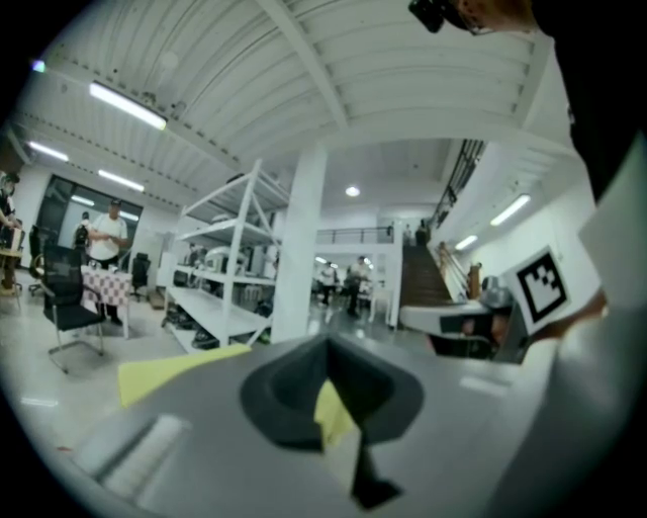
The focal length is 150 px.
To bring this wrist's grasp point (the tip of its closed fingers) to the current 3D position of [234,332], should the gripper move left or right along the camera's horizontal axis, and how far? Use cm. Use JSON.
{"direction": "left", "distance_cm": 67.0}

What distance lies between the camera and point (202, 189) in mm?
2887

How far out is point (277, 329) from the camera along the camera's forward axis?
1206 millimetres

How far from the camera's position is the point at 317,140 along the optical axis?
4.789ft

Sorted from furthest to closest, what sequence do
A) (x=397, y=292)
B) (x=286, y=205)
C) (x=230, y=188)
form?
(x=397, y=292)
(x=286, y=205)
(x=230, y=188)

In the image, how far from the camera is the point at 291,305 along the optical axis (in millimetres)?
1200

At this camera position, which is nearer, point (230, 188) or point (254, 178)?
point (254, 178)

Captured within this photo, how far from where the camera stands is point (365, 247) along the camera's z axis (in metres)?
6.603

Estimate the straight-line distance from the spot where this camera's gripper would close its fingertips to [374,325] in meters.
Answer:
3.217

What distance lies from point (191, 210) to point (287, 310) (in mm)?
2001

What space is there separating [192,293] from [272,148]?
2.381m

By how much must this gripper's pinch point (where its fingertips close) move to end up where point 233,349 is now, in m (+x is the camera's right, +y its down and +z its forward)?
(-0.480, 0.420, 0.551)

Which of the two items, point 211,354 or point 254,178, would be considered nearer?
point 211,354

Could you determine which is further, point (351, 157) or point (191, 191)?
point (351, 157)

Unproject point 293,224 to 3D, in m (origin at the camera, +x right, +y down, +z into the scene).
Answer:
(-0.266, -0.316, 1.333)

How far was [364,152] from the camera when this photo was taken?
14.833ft

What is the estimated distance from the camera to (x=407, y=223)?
6.550m

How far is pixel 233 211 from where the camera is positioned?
5.959 feet

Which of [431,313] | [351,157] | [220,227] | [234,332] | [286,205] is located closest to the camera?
[431,313]

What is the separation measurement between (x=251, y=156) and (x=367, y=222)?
19.595ft

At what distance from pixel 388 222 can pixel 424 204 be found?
180.9 cm

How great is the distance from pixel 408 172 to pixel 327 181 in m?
3.467

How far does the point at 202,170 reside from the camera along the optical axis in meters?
2.229

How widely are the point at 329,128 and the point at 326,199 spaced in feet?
19.704

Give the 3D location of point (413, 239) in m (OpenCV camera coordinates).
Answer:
(4.184, -0.926, 6.406)

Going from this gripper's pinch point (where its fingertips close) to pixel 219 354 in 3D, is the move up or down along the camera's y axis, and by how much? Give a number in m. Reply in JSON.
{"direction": "down", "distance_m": 0.407}

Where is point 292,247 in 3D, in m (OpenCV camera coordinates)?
(-0.263, -0.103, 1.289)
